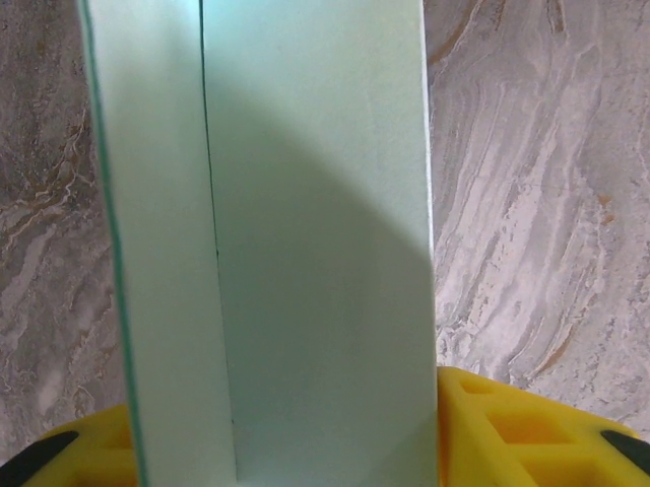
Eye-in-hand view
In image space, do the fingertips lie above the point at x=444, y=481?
yes
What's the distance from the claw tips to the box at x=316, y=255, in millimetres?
41
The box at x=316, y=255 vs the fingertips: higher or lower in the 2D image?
higher
